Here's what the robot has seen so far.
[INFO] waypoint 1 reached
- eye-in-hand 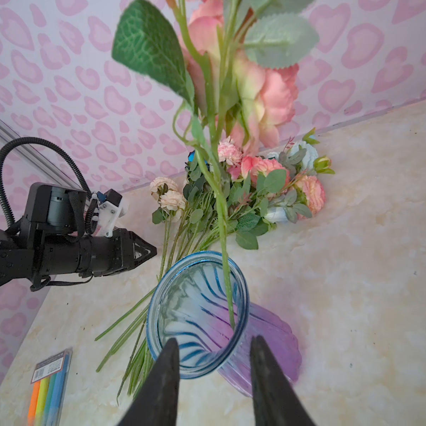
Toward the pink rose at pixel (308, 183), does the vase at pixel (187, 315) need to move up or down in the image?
up
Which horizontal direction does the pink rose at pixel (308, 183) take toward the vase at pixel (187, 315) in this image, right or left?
left
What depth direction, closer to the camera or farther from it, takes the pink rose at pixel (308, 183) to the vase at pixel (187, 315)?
closer
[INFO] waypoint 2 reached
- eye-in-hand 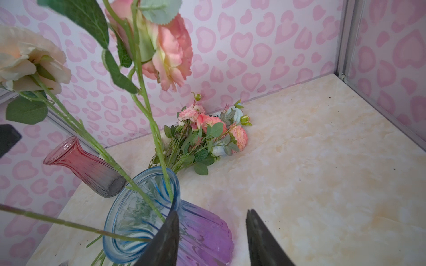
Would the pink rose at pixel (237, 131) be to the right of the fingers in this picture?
yep
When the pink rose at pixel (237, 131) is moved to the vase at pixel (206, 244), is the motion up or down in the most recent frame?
down
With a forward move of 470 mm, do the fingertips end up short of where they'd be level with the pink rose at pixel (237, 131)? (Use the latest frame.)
nope
